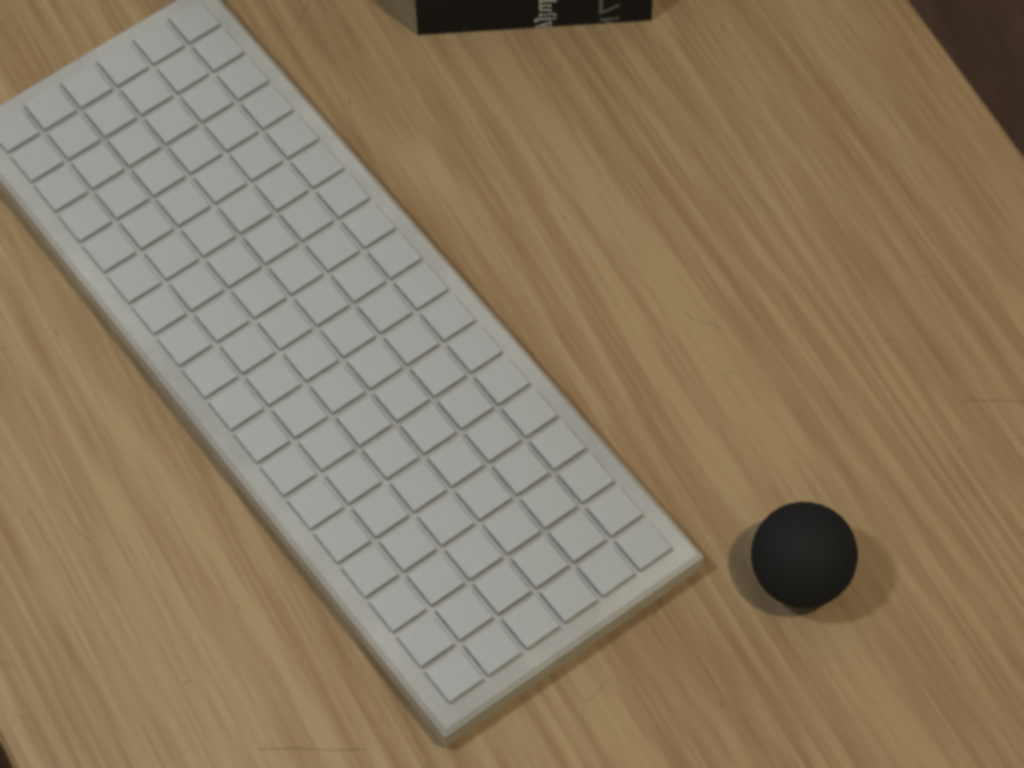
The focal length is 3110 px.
| the point at <377, 363> camera depth | 1.30 metres |
| the keyboard at <335, 364> distance from viewpoint | 1.30 metres |
| the ball at <804, 554> camera range | 1.23 metres |
| the point at <78, 223> depth value | 1.33 metres |
| the point at <504, 21> z-depth | 1.39 metres |
| the point at <540, 635> camera range | 1.24 metres |
